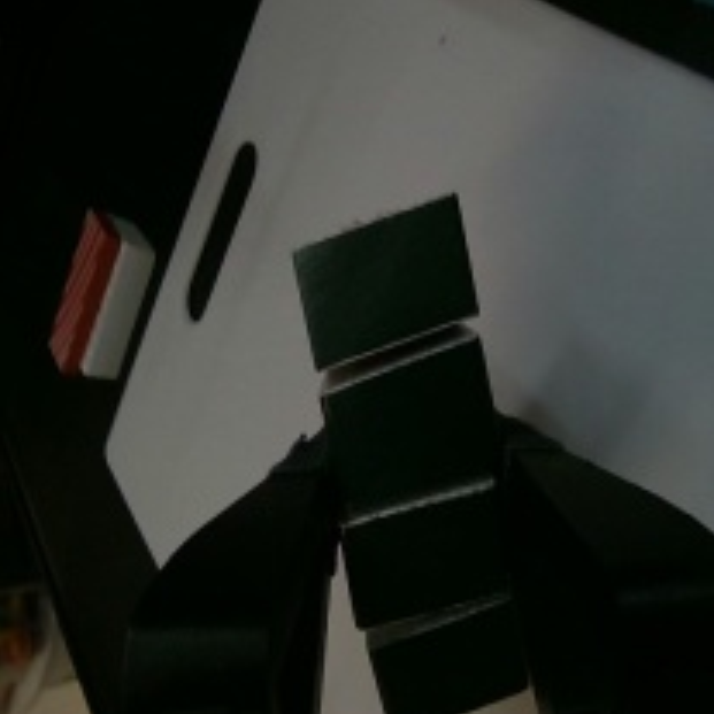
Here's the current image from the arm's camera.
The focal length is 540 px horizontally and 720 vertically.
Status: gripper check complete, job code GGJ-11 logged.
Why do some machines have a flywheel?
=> A flywheel stores rotational energy and helps keep a machine's speed steady.
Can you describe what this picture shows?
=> In a dim scene, black gripper fingers hold a row of dark green blocky pieces over a white board, with a red and white block lying off to the left.
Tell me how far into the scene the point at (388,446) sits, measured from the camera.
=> 11.3 cm
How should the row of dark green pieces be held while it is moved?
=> Gently, keeping the pieces together
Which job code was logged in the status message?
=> The job code logged was GGJ-11.
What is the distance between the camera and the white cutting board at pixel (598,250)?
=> 17.9 cm
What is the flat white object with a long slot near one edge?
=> A cutting board
